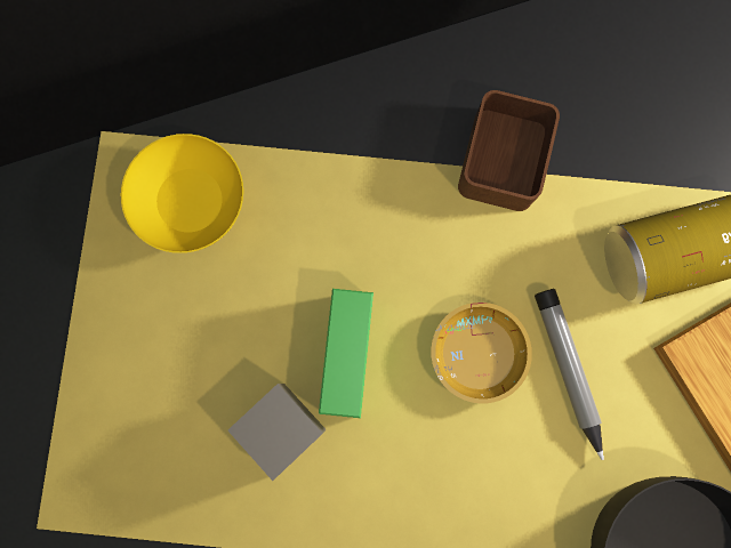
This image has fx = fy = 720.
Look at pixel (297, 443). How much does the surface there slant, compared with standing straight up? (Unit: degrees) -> 90
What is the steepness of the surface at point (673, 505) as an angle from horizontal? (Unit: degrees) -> 0
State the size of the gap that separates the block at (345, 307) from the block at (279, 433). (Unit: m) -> 0.007
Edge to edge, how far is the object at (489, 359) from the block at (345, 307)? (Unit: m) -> 0.051
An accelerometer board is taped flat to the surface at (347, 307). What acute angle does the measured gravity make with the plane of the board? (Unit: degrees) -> 90
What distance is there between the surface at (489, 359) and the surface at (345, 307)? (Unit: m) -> 0.133
